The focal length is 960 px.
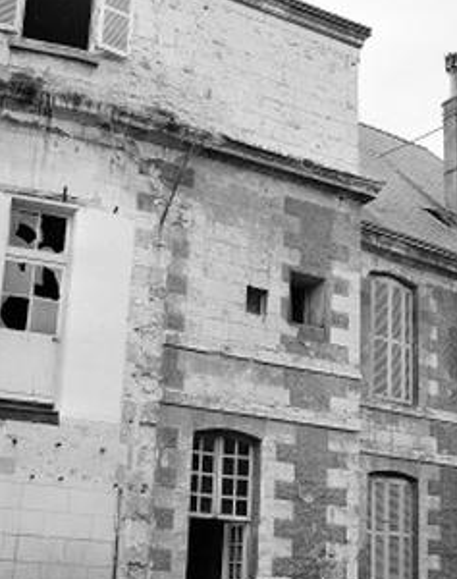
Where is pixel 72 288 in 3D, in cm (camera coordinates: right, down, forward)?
(-189, -1, 1159)

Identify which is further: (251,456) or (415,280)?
(415,280)

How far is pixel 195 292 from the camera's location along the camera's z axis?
12531 mm

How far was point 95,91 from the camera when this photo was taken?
1260 cm

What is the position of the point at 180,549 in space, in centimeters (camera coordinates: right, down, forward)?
(-59, 315, 1142)

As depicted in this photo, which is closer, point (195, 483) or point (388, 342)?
point (195, 483)

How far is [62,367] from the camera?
11296 mm

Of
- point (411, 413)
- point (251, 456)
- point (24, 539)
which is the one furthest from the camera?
point (411, 413)

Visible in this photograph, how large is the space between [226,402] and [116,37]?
5060mm

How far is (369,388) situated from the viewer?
586 inches

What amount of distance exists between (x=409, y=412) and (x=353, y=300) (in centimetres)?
235

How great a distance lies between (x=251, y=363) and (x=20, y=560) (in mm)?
4009

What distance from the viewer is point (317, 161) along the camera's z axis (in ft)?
46.6

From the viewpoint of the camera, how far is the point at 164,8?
1357cm

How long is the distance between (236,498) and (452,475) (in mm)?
4723

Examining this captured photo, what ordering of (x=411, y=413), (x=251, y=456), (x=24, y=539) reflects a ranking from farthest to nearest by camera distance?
1. (x=411, y=413)
2. (x=251, y=456)
3. (x=24, y=539)

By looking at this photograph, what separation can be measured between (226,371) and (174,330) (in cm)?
90

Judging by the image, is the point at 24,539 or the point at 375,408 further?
the point at 375,408

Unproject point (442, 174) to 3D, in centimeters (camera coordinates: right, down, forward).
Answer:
(472, -251, 2148)

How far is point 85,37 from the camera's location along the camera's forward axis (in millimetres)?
14715

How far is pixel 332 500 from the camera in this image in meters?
12.9

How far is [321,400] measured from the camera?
13169 mm

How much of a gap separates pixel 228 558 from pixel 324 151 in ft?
20.0
